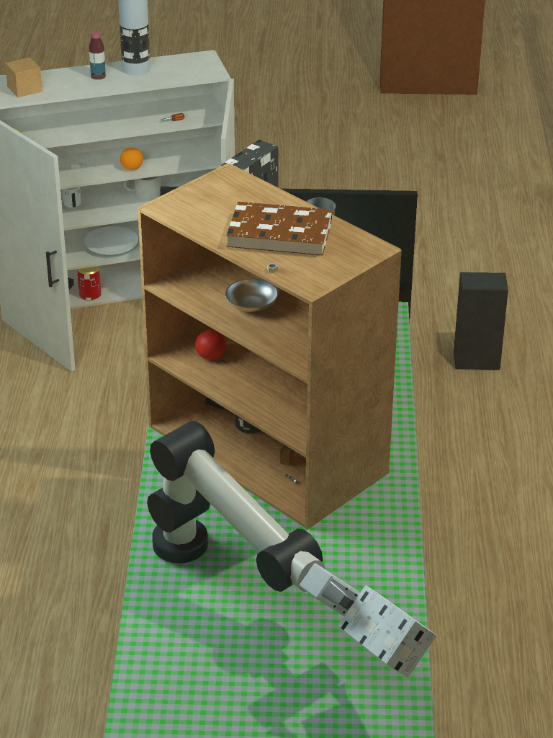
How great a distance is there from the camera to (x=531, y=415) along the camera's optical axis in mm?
5108

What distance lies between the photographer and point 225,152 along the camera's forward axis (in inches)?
194.64

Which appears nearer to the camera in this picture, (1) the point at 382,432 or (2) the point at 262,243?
(2) the point at 262,243

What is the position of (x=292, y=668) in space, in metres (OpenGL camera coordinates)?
(0.032, -0.592, -3.352)

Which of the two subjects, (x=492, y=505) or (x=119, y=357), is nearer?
(x=492, y=505)

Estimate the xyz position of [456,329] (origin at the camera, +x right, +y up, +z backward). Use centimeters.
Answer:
(56.0, 12.4, -526.2)

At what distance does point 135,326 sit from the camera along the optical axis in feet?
17.968

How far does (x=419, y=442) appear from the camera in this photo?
5.000 meters

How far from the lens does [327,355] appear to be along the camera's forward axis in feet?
11.320

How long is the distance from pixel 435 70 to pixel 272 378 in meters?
3.243

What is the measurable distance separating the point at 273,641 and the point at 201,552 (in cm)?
29.2

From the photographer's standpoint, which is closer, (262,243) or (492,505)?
(262,243)

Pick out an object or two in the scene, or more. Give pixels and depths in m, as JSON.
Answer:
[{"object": "bowl", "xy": [251, 295], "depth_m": 3.692}, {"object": "box", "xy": [387, 631], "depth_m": 3.111}]

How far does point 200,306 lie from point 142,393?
155.7 centimetres

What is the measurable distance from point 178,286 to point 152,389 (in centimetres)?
29.9

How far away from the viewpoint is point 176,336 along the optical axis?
3886 mm

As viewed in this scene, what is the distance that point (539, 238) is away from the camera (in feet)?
19.414

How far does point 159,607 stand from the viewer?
3487mm
